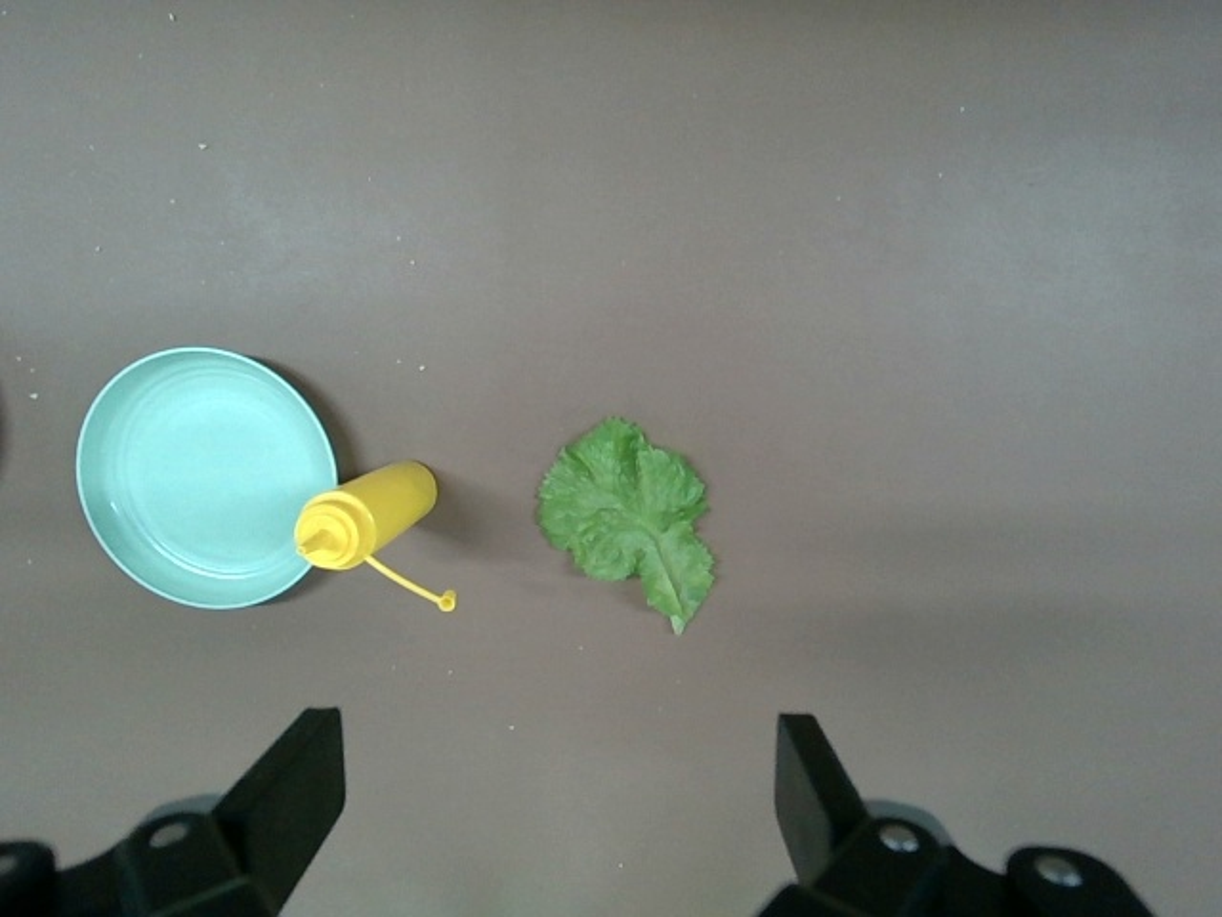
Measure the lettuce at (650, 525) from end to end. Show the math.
Actual size ≈ 14.7 cm
Endpoints: (553, 461), (715, 569)
Apparent size = sqrt((715 - 553)^2 + (569 - 461)^2) = 195 px
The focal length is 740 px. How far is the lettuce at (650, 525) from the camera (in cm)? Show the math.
Distance from the camera = focal length * actual size / apparent size = 740 * 14.7 / 195 = 55.8 cm
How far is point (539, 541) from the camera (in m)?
0.570
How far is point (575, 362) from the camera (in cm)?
54.8
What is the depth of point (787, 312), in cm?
53.7
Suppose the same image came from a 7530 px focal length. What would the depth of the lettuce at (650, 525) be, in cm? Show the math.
Distance from the camera = focal length * actual size / apparent size = 7530 * 14.7 / 195 = 567.6 cm
